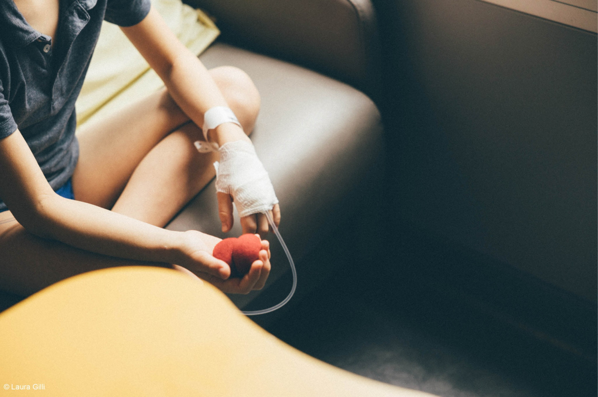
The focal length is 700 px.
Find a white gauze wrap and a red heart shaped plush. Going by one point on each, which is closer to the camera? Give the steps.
White gauze wrap: pixel (244, 178), depth ≈ 97.8 cm
Red heart shaped plush: pixel (238, 253), depth ≈ 87.6 cm
Comparison: 87.6 < 97.8
Closer: red heart shaped plush
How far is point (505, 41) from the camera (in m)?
1.091
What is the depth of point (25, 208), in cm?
87.8
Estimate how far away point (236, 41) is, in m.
1.406
